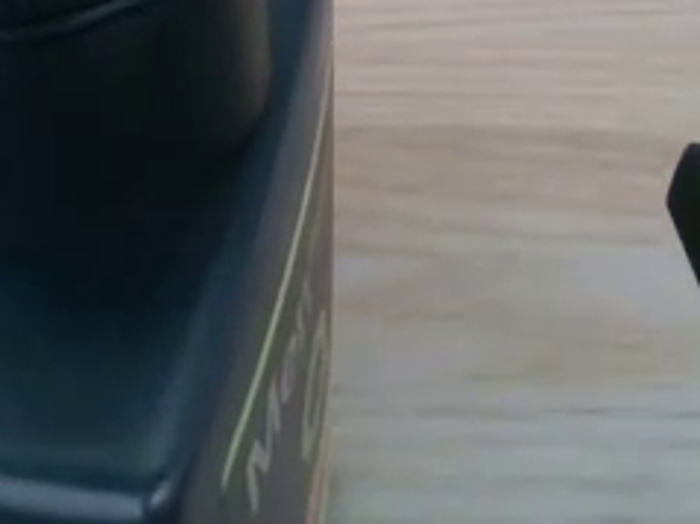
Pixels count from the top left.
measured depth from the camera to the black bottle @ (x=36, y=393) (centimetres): 5.1
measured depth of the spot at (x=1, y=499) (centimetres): 4.9
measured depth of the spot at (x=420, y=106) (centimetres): 21.5
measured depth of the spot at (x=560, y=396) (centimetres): 17.1
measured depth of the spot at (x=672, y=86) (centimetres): 22.1
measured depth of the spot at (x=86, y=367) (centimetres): 5.3
